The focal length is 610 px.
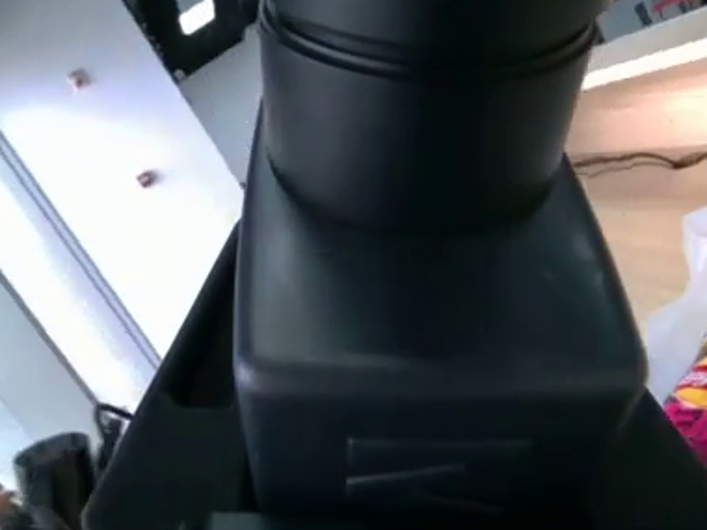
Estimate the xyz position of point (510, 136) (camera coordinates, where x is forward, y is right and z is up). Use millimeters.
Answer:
(60, 15, 12)

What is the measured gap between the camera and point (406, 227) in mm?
66

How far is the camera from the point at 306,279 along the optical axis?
0.062 m

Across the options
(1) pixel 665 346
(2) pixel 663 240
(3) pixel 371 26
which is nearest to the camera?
(3) pixel 371 26

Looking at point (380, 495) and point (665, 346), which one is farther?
point (665, 346)

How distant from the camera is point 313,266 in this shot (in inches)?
2.50

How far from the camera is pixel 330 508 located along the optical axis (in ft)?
0.229

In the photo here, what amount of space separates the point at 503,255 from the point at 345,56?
0.027 meters

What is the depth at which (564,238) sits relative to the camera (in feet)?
0.221

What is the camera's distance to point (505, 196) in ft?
0.213

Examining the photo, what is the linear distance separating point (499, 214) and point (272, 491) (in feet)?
0.129

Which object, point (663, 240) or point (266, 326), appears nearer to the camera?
point (266, 326)

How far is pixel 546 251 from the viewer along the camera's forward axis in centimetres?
6.6

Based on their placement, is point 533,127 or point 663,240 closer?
point 533,127

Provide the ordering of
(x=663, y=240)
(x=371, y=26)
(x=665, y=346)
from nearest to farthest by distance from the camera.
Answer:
1. (x=371, y=26)
2. (x=665, y=346)
3. (x=663, y=240)

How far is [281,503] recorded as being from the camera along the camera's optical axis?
0.229 feet

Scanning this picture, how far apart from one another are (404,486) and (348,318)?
2.0 centimetres

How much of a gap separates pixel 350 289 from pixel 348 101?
1.9 cm

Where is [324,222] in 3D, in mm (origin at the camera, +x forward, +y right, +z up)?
(67, -3, 5)

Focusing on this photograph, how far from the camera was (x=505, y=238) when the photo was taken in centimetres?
6.7

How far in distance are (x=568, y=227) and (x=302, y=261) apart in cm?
3.0

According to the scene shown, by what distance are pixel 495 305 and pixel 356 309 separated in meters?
0.014

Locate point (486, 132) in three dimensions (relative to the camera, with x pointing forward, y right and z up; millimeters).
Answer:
(59, 13, 13)
